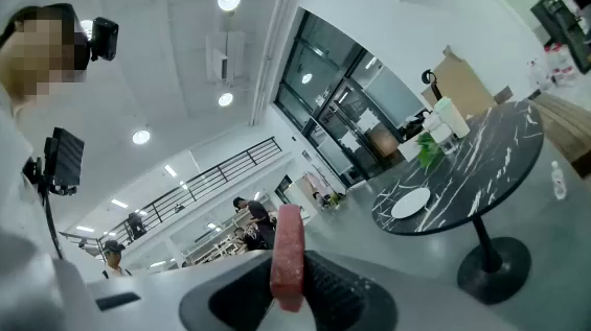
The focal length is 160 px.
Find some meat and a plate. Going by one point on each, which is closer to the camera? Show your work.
Meat: at (288, 258), depth: about 9.4 cm
Plate: at (409, 204), depth: about 48.0 cm
Compare the depths: 9.4 < 48.0
Answer: meat
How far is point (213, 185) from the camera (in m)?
4.875
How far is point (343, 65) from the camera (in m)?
3.264
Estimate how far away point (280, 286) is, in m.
0.082
